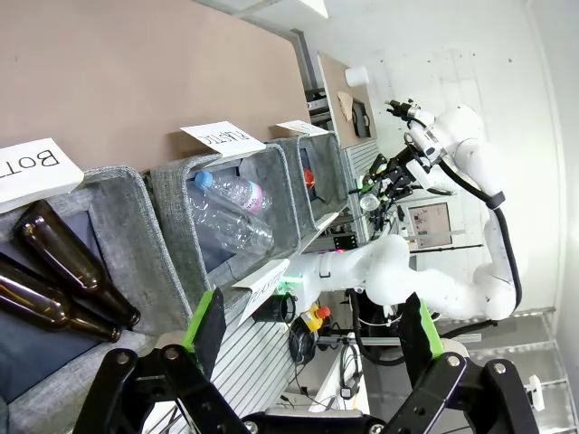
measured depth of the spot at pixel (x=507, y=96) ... 233 centimetres
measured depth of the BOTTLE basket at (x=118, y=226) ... 36 centimetres
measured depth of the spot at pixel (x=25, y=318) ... 24 centimetres
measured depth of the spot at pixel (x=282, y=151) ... 62 centimetres
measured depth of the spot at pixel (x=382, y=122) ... 288 centimetres
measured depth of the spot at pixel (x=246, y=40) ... 69 centimetres
